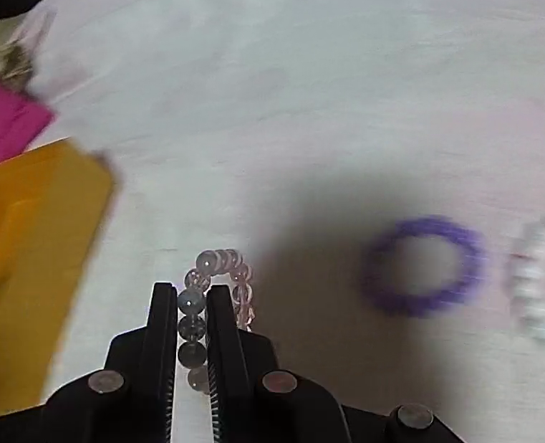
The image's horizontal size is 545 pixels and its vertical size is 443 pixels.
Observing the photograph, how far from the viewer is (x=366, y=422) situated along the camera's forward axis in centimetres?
7.7

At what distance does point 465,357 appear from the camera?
17.2cm

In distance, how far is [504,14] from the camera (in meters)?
0.247

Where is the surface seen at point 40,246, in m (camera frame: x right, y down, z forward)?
(-0.167, 0.021, 0.288)

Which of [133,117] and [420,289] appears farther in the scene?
[133,117]

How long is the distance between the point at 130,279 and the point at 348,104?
0.625ft

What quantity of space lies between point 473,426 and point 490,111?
0.527 feet

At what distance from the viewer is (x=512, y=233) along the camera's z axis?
18.6 cm

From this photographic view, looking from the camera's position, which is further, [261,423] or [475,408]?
[475,408]

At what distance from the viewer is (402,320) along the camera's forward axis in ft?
0.637

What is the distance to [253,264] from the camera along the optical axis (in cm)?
25.2

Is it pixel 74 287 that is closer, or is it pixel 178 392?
pixel 178 392

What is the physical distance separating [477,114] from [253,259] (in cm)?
15.3

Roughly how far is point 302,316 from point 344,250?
0.040 metres

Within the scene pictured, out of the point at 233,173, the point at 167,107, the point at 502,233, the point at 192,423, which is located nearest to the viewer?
the point at 502,233

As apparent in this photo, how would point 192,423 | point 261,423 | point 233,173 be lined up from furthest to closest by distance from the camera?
1. point 233,173
2. point 192,423
3. point 261,423

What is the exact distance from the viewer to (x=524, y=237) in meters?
0.182

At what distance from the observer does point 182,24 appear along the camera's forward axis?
48.2 centimetres

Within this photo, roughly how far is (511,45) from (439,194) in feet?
0.383

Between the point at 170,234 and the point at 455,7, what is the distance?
264 mm

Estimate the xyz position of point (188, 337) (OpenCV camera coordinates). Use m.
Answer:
(-0.024, 0.035, 0.126)

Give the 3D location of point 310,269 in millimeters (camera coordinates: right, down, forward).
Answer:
(20, 25, 231)

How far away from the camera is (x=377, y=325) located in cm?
19.8
